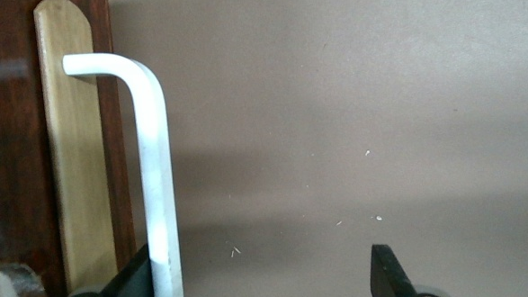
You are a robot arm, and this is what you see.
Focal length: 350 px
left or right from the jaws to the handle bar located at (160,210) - left
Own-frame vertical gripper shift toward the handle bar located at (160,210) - up
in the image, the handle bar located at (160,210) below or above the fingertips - above
